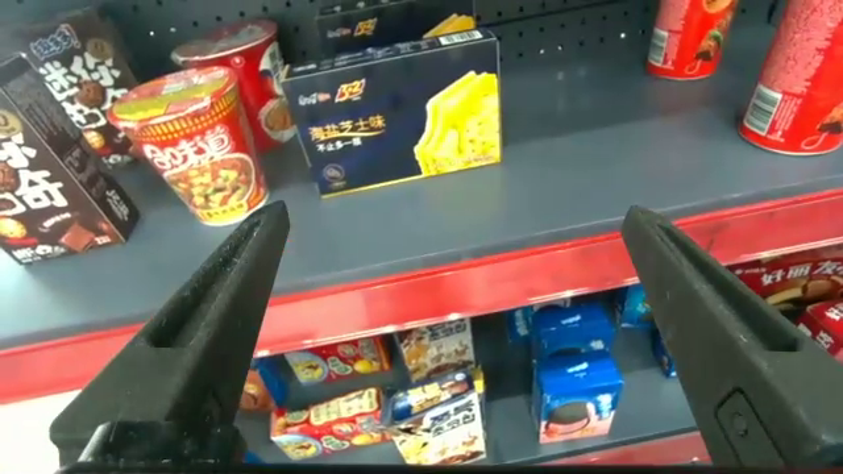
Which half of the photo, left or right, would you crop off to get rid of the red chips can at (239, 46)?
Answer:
left
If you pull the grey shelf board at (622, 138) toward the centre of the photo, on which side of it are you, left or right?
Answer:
left
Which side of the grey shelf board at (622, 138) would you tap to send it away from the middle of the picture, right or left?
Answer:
left
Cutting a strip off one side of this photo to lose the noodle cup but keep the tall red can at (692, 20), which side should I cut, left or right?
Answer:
left
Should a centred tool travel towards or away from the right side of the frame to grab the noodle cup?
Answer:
away from
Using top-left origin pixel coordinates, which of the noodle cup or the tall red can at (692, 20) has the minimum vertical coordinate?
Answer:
the tall red can
